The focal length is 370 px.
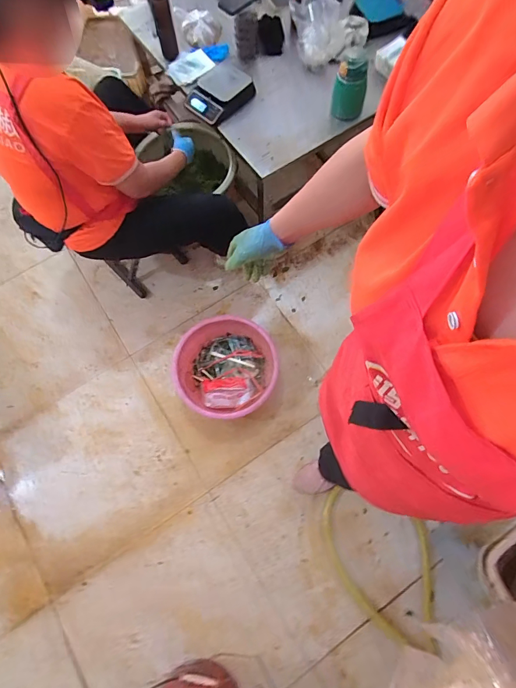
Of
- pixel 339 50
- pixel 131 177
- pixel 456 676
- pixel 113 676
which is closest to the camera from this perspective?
pixel 456 676

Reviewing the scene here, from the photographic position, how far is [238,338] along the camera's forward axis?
58.08 inches

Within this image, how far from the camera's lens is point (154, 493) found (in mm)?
1333

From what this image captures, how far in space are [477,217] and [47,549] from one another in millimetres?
1588

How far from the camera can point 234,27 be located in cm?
130.6

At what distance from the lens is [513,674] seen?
9.40 inches

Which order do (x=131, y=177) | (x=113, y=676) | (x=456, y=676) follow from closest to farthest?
(x=456, y=676) → (x=131, y=177) → (x=113, y=676)

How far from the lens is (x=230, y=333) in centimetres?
147.3

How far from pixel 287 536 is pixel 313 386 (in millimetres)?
540

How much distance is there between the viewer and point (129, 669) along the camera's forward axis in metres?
1.182

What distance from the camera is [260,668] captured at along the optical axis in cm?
116.6

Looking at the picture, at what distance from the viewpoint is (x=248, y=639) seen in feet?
3.896

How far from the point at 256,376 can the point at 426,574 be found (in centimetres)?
87.9

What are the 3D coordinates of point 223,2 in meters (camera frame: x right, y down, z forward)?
(-0.113, -1.135, 1.221)

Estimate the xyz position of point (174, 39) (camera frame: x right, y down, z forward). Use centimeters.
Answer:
(-31.3, -114.3, 138.1)

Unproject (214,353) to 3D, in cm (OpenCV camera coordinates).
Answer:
(-17.4, 3.6, 148.0)

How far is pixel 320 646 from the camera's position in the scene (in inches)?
46.54

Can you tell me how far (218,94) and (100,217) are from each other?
0.618 m

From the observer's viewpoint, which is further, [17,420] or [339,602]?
[17,420]

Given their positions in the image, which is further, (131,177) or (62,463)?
(62,463)

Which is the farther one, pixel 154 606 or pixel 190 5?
pixel 190 5

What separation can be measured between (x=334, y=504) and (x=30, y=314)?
1481mm

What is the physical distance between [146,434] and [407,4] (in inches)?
77.81
